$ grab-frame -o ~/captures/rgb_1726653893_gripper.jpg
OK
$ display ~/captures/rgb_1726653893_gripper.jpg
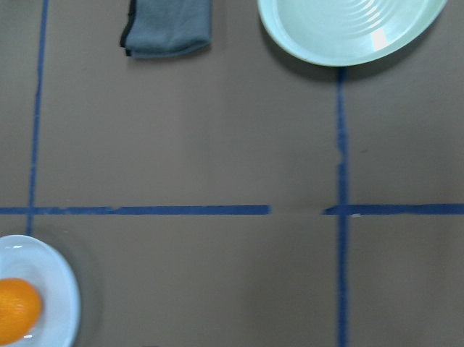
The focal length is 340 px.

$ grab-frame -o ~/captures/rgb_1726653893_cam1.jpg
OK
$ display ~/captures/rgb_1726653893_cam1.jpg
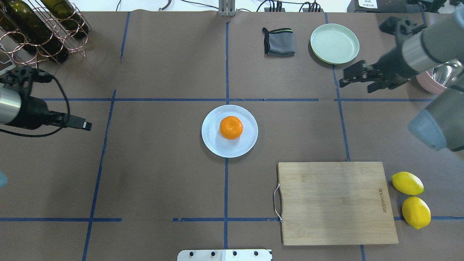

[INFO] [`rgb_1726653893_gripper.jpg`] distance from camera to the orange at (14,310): 38 cm
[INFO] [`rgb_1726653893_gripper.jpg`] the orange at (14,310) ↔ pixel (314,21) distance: 47 cm
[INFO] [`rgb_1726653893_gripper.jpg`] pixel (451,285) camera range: 30 cm
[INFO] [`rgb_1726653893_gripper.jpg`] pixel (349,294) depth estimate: 32 cm
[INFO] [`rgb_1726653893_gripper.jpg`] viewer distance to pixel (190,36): 39 cm
